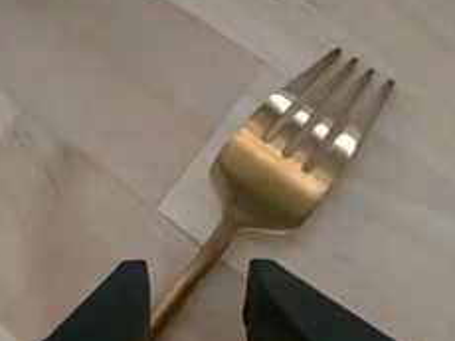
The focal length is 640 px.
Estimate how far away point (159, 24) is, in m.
0.175
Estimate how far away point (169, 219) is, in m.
0.162
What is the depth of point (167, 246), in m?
0.160
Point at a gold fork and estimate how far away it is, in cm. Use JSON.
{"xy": [289, 149], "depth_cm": 14.8}
